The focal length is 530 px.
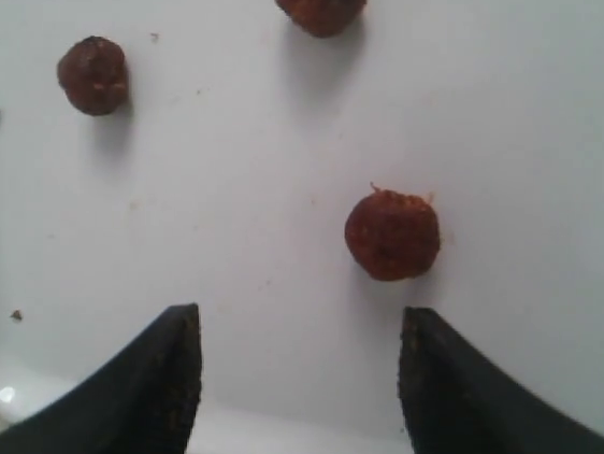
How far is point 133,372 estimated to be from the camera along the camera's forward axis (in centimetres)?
8.7

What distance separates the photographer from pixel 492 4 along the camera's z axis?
15.0 centimetres

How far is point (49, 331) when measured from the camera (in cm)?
22.0

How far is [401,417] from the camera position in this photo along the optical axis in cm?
18.5

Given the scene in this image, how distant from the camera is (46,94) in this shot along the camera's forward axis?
197 mm

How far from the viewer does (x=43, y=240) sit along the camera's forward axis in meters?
0.212

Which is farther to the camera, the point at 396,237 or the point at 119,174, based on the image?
the point at 119,174

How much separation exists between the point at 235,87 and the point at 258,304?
3.01 inches

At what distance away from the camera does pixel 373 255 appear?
0.500 feet

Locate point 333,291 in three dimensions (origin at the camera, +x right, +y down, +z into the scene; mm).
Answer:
(11, 22, 182)

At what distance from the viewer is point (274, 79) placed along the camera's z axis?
0.172 metres

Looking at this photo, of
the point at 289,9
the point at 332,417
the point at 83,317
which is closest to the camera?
the point at 289,9

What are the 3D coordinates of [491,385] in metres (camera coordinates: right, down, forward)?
(0.030, 0.025, 0.086)

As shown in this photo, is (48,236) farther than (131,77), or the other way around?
(48,236)

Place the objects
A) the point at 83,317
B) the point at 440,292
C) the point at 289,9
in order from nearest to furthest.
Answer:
the point at 289,9 < the point at 440,292 < the point at 83,317

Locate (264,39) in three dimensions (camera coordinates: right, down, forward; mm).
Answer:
(-12, -61, 170)

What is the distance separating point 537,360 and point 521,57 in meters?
0.092

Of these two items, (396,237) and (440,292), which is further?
(440,292)

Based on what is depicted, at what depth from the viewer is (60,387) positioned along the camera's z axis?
0.729 ft

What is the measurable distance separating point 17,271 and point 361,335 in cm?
14.3

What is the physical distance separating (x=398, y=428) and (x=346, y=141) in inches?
3.92

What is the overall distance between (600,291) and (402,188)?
6.4cm
